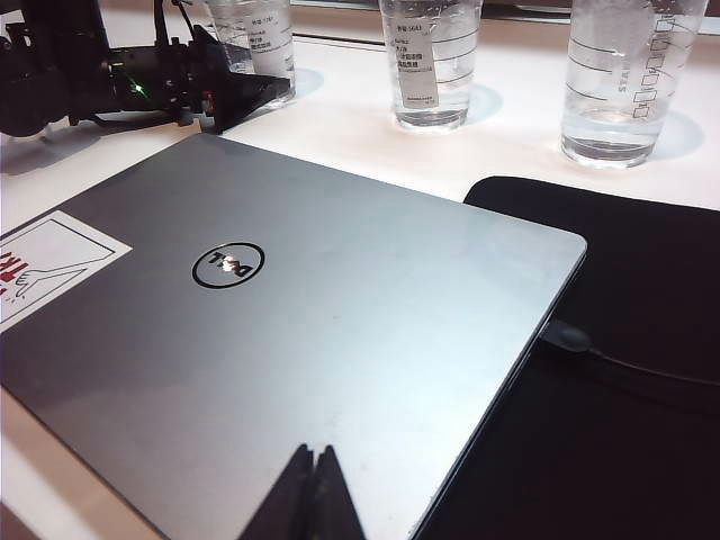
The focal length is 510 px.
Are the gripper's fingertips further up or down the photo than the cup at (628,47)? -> down
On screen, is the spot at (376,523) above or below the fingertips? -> below
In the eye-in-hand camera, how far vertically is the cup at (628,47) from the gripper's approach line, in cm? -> up by 3.2
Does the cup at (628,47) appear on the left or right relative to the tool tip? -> right
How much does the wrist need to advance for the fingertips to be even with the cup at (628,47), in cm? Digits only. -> 28.2
